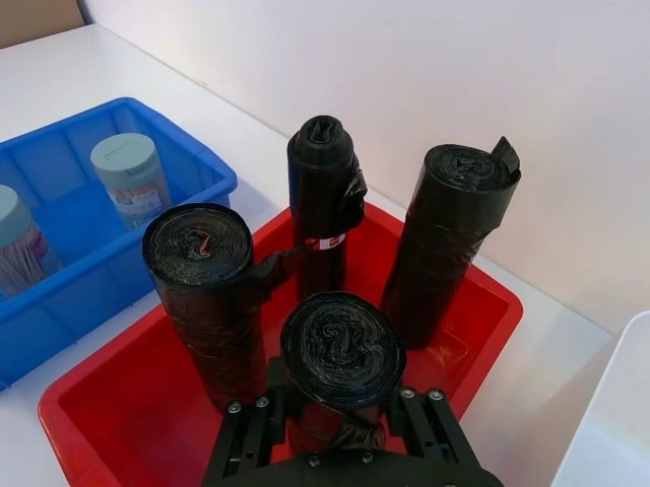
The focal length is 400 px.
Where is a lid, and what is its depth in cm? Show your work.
Location: (125, 159)
Opposite edges: (96, 171), (155, 151)
Apparent size = √((155 − 96)² + (171 − 151)²) = 62 px
True size ≈ 4.6 cm
Depth = focal length × true size ÷ apparent size = 400 × 4.6 ÷ 62 = 29.7 cm
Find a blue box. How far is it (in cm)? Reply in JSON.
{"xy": [46, 164], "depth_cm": 36.5}
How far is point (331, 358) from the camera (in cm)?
14.0
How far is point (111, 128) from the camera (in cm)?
39.1
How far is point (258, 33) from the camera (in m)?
0.41
